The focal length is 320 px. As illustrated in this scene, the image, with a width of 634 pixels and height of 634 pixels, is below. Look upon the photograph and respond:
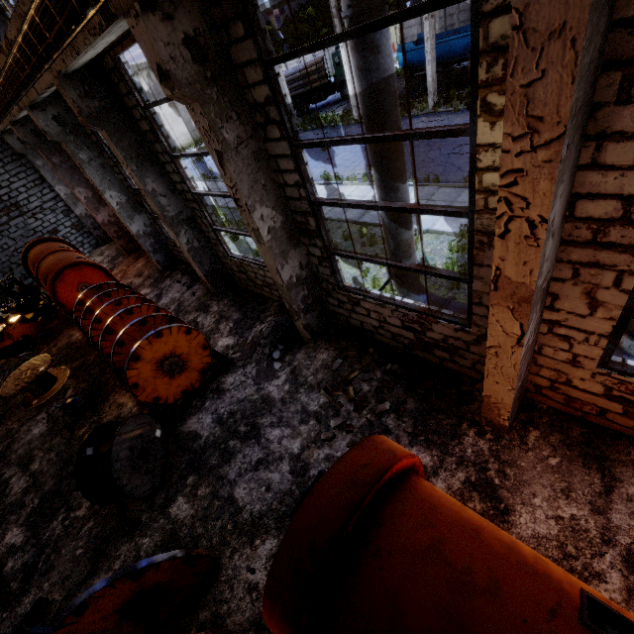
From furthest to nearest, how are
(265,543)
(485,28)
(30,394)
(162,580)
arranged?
(30,394), (265,543), (162,580), (485,28)

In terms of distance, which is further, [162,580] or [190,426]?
[190,426]

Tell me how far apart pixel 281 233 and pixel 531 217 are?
4.41 meters

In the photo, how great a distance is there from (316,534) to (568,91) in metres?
3.97

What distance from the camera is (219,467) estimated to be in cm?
643

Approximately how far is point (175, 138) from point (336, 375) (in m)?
40.4

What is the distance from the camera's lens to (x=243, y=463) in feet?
20.8

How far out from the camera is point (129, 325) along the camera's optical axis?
721 cm

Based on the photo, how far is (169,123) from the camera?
35719 millimetres

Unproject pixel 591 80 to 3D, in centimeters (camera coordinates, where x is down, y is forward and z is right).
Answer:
(-173, 232, 202)

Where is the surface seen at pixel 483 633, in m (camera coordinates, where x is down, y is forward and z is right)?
(2.35, 2.35, 1.24)

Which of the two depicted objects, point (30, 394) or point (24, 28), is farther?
point (30, 394)

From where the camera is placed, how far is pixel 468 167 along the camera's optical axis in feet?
42.9

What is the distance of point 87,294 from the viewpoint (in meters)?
9.52

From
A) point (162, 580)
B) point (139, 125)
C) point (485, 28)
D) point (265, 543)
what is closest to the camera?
point (485, 28)

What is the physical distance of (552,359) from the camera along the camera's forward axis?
15.0 feet

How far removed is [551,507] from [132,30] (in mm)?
8371

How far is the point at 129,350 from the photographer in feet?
24.2

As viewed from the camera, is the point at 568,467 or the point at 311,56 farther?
the point at 311,56

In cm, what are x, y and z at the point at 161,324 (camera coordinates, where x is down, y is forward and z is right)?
(18, 777, -380)

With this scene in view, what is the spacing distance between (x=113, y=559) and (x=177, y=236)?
759 centimetres

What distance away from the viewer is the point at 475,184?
3607 mm

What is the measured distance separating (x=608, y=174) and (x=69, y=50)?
8.03 metres
